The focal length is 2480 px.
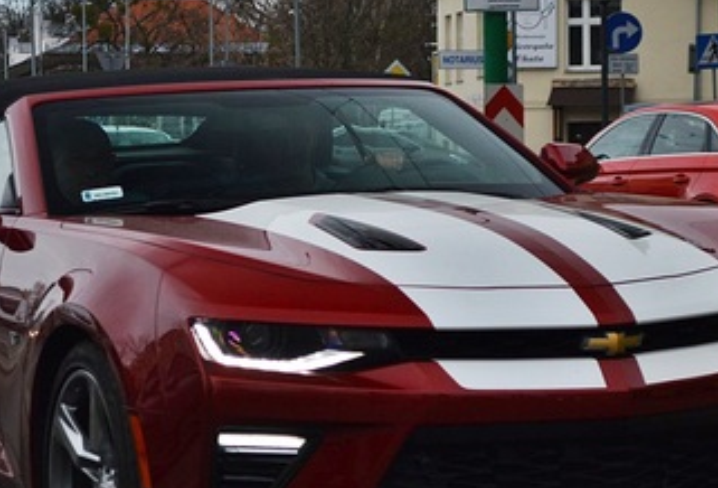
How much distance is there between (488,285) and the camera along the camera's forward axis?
5.46m

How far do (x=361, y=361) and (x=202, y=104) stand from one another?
6.08ft

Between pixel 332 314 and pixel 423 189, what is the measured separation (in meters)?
1.42

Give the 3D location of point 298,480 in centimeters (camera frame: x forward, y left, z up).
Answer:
(534, 13, -51)

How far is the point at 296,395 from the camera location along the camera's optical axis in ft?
17.3

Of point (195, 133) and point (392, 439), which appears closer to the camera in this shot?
point (392, 439)

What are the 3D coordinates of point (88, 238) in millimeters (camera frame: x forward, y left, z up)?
(6087, 665, 14)

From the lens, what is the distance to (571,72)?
64493mm

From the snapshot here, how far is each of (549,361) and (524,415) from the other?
15 centimetres

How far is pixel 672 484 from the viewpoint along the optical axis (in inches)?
215

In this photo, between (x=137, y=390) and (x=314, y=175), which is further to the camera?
(x=314, y=175)

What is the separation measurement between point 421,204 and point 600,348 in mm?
1033

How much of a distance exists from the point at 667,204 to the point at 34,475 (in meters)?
1.79

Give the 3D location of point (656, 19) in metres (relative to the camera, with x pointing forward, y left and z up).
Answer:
(64.26, -7.65, 5.79)

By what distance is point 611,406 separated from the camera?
5.29m

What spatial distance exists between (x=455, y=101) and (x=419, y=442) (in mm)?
2365

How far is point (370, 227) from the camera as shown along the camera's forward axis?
5887 millimetres

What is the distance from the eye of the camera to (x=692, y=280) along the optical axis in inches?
222

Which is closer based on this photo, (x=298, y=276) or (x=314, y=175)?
(x=298, y=276)

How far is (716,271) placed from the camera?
571cm

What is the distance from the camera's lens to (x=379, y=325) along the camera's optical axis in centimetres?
530
